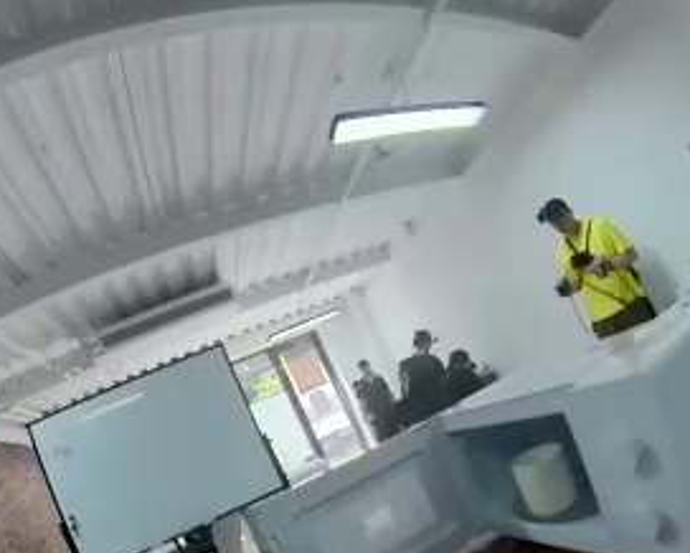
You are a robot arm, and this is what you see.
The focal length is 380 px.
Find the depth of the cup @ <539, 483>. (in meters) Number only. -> 0.466
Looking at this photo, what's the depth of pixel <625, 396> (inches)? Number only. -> 11.5
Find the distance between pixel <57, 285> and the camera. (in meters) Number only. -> 2.406
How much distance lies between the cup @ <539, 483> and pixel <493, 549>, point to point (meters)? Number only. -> 0.175
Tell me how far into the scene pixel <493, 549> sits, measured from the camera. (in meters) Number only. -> 0.518
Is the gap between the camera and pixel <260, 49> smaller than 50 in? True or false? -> false
